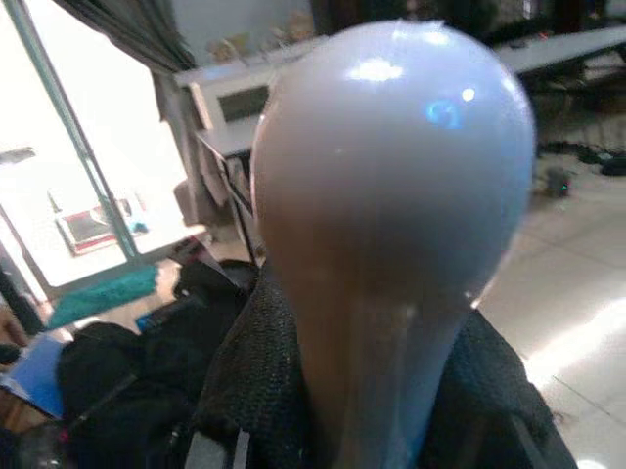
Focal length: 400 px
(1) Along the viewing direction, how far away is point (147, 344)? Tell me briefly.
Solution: Around 89.8 cm.
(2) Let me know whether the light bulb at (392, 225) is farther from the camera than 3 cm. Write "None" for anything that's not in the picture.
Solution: Yes.
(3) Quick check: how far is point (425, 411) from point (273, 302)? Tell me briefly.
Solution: Roughly 2.9 cm.
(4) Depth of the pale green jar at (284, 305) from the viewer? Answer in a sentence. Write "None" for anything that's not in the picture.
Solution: None
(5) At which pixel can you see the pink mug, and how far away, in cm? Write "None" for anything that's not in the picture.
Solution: None
